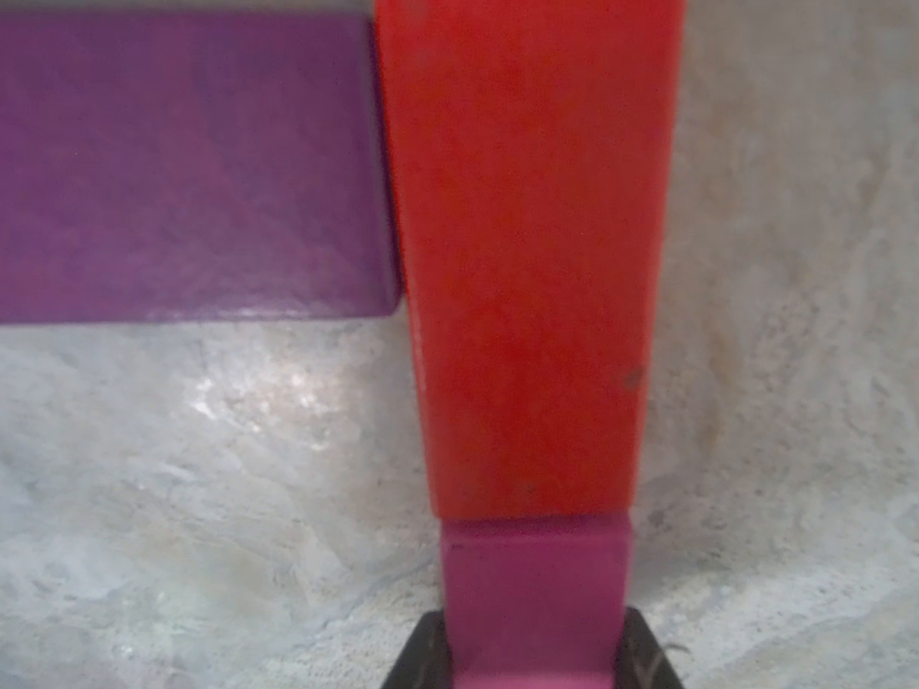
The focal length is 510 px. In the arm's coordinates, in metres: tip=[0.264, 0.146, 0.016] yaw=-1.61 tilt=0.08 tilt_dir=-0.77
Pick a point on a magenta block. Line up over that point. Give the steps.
Magenta block: pixel (535, 567)
Where the gripper would land: (533, 626)
Gap right in the picture ≈ -0.001 m
Gap up in the picture ≈ 0.025 m
Picture right, in the arm's axes = (cos(yaw), sin(yaw)) = (cos(-1.61), sin(-1.61)) = (-0.039, -0.999)
Picture up, in the arm's axes = (-sin(yaw), cos(yaw)) = (0.999, -0.039)
Move = gap right × picture right + gap up × picture up = -0.001 × (-0.039, -0.999) + 0.025 × (0.999, -0.039) = (0.025, 0.000) m
Target = tip + move = (0.264, 0.146) + (0.025, 0.000) = (0.289, 0.146) m
Length of the move = √(0.025² + 0.000²) = 0.025 m
Lined up before the move (within 0.02 m)? 0.025 ≥ 0.02, so no
